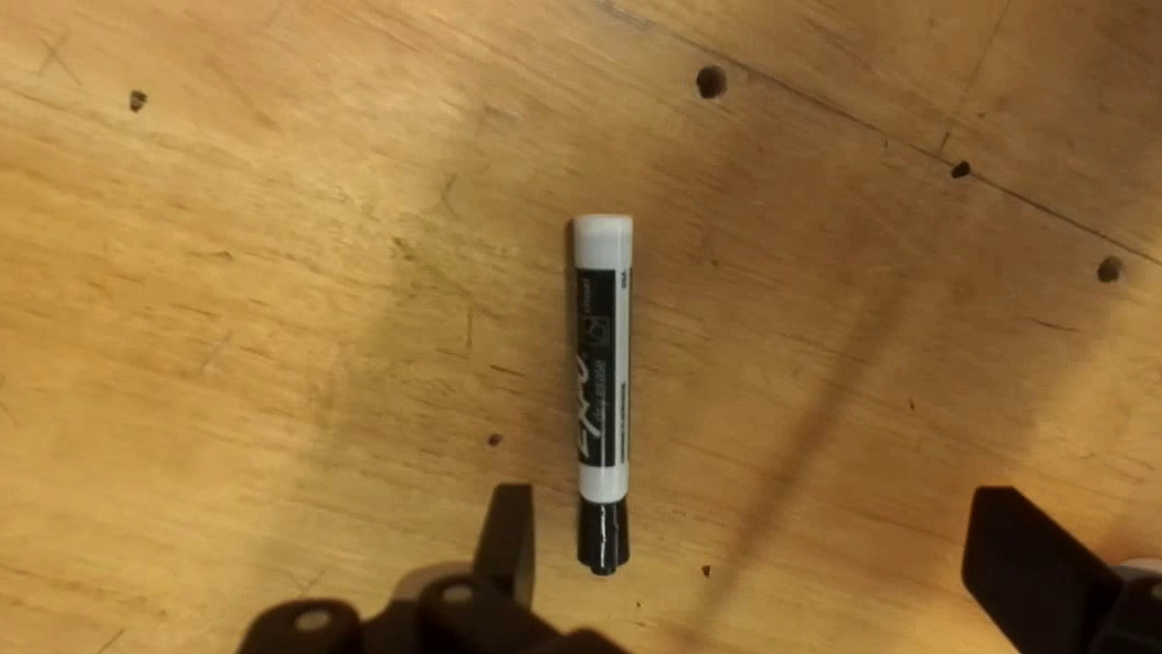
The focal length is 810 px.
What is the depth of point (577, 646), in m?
0.096
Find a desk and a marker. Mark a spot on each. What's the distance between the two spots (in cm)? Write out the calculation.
Desk: pixel (200, 331), depth ≈ 25.1 cm
Marker: pixel (603, 387), depth ≈ 25.5 cm
Difference across the image ≈ 12.6 cm
Depth difference = 25.5 − 25.1 = 0.4 cm
Straight-line distance = √(difference across the image² + depth difference²) = √(12.6² + 0.4²) = 12.6 cm
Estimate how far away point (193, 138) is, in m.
0.237
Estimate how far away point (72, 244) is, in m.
0.240
